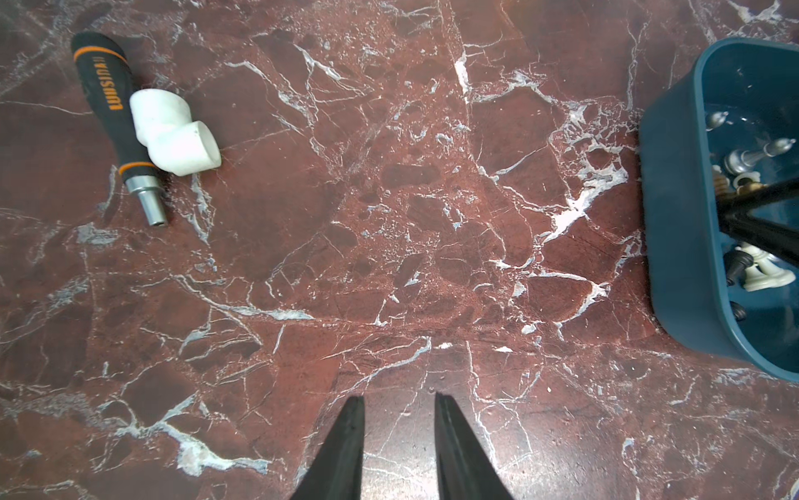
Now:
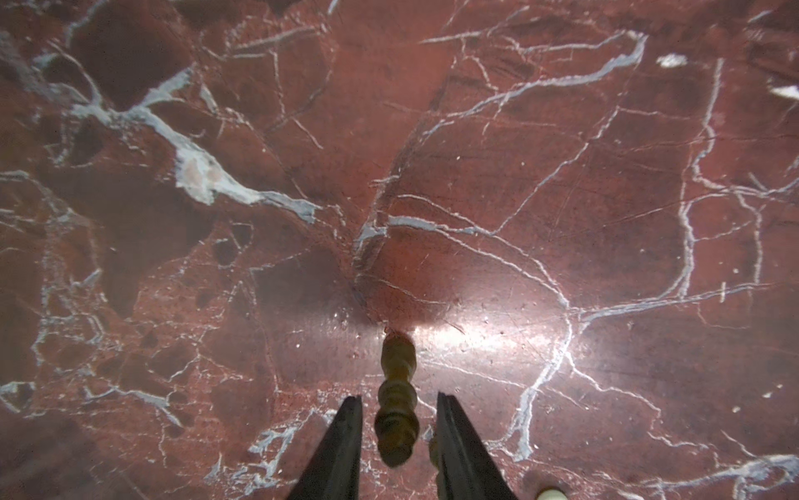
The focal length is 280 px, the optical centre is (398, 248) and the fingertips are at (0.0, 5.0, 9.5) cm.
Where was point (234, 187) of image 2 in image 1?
[215, 460]
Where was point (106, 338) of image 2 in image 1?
out of view
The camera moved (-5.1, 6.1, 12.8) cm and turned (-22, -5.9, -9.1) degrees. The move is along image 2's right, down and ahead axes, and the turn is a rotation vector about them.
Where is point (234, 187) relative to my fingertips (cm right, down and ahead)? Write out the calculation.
In image 1: (215, 460)
Lens distortion: small, but non-square pixels can throw off triangulation
Estimated depth: about 12.6 cm
Right of the camera = (x - centre x) * depth / focal length = (234 - 398) * 12.6 / 280 = -7.4 cm
Down from the camera = (y - centre y) * depth / focal length = (187 - 248) * 12.6 / 280 = -2.7 cm
From the fingertips = (right, down, depth) - fingertips = (-7.4, -2.7, 12.6) - (0.0, 5.0, 9.5) = (-7.4, -7.7, 3.1) cm
Would the fingertips close on that exact spot? no
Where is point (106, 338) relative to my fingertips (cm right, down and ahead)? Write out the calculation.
In image 1: out of view, so can't triangulate
Estimated depth: about 14.3 cm
Right of the camera: about -15.0 cm
Down from the camera: about 4.3 cm
From the fingertips = (right, down, depth) - fingertips = (-15.0, 4.3, 14.3) - (0.0, 5.0, 9.5) = (-15.0, -0.7, 4.8) cm
Would the fingertips close on that exact spot? no
